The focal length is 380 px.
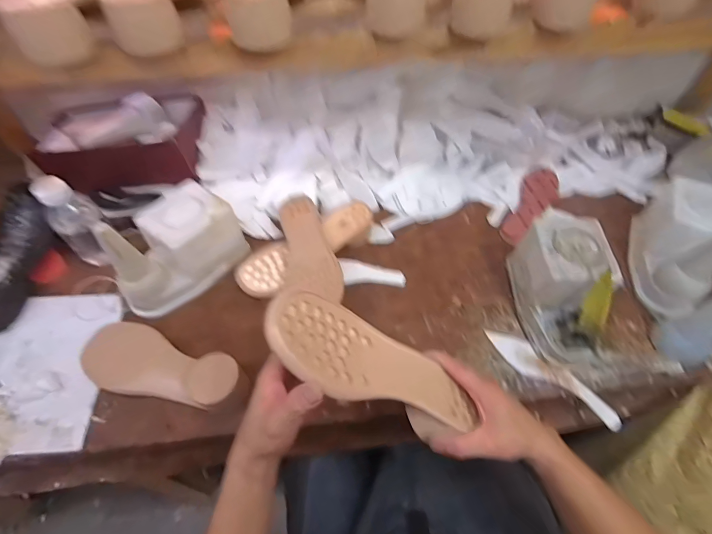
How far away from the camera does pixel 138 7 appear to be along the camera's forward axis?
384mm

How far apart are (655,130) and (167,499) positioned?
5.223ft

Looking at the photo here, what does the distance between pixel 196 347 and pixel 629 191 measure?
845 millimetres

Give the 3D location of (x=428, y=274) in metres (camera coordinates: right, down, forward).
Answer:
(0.123, 0.013, 0.648)

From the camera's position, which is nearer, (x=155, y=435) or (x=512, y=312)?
(x=155, y=435)

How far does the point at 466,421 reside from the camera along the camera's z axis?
391mm

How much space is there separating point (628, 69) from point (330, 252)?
2.480 feet

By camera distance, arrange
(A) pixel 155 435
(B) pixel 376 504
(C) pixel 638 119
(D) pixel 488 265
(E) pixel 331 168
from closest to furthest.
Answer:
(A) pixel 155 435 < (B) pixel 376 504 < (D) pixel 488 265 < (E) pixel 331 168 < (C) pixel 638 119

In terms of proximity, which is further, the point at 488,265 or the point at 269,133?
the point at 269,133

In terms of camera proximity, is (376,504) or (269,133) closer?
(376,504)

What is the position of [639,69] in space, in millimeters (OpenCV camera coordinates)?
(594, -415, 799)

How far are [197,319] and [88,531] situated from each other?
35.90 inches

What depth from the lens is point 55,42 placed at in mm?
393

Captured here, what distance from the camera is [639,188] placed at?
29.38 inches

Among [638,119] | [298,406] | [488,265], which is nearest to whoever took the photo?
[298,406]

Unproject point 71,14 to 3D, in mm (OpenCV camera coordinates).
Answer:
(-291, -258, 390)

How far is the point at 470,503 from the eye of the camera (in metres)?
0.543

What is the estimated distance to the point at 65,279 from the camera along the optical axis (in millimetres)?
646

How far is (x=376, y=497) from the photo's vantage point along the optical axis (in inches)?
22.32

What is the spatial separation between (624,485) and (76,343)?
86.8 centimetres

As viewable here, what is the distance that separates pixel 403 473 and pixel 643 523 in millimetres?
311

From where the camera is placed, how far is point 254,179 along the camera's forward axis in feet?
2.362

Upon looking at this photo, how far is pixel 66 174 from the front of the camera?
69.0 cm
